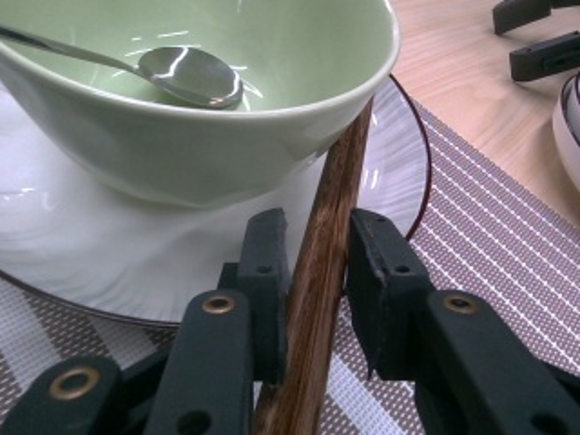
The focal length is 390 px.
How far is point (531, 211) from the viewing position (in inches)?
8.11

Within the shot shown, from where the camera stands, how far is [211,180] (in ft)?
0.343

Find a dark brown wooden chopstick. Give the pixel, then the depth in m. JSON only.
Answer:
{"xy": [328, 245], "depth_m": 0.093}

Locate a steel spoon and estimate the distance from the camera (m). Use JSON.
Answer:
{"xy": [191, 75], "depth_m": 0.158}

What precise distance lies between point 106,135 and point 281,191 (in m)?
0.085

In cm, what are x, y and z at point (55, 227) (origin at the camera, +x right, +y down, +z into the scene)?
(-7.7, 0.3, 12.6)

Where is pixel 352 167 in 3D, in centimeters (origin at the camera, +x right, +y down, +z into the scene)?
(1.8, -1.4, 11.4)

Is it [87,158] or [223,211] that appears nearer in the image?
[87,158]

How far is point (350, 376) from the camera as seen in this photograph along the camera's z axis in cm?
13.1

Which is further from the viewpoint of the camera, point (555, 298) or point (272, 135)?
point (555, 298)

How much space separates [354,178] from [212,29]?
0.356 ft

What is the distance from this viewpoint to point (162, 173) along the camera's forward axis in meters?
0.100

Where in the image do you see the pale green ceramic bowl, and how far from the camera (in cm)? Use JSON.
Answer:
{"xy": [194, 136], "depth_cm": 8.5}

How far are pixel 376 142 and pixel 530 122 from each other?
0.489 feet

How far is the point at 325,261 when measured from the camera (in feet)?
0.294

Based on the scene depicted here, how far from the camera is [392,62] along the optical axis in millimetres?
109

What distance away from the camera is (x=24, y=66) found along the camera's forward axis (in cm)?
7.6

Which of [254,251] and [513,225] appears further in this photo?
[513,225]

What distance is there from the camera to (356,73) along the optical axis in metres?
0.138

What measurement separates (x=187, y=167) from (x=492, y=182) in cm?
17.6
